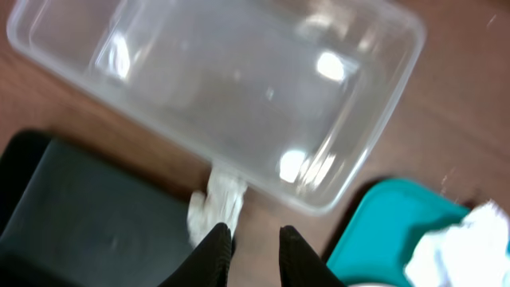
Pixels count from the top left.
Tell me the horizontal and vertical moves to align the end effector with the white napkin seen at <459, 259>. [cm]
right: 22.4 / down: 16.5
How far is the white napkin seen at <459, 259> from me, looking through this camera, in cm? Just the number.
28.1
